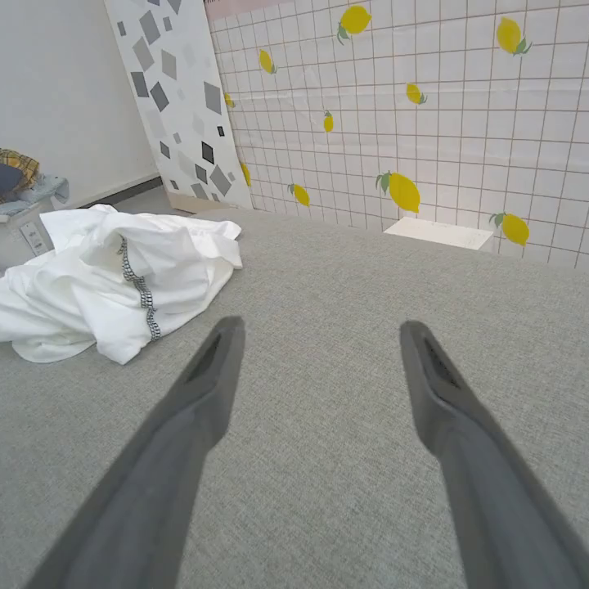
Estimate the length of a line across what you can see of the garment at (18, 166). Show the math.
Physical span ≈ 13.1 cm
Edge pixels: (5, 148), (32, 183)
Span in the image = √((32 - 5)² + (183 - 148)²) = 44 px
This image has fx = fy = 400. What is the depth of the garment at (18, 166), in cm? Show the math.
Depth = focal length · physical span / span in the image = 400 · 13.1 / 44 = 119.1 cm
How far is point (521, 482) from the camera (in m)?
0.064
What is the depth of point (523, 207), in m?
0.798
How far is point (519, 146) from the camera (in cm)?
74.6
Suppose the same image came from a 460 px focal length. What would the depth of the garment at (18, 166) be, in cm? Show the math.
Depth = focal length · physical span / span in the image = 460 · 13.1 / 44 = 137.0 cm
